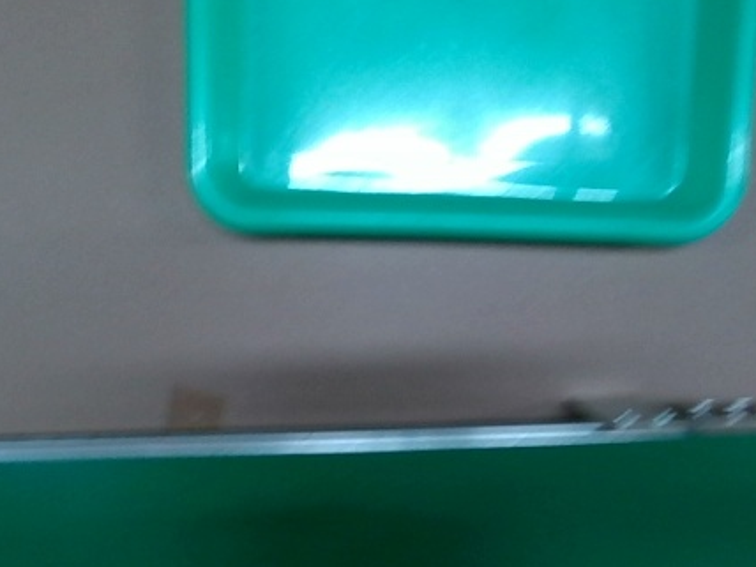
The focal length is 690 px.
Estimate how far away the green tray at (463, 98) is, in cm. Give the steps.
Actual size ~ 25.1 cm
Edge pixels: (186, 91), (755, 91)
Size in pixels = 755 - 186 = 569 px
Depth = focal length * actual size / size in pixels = 690 * 25.1 / 569 = 30.4 cm
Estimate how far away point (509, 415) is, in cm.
34.6
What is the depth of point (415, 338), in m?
0.341
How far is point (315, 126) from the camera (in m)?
0.328
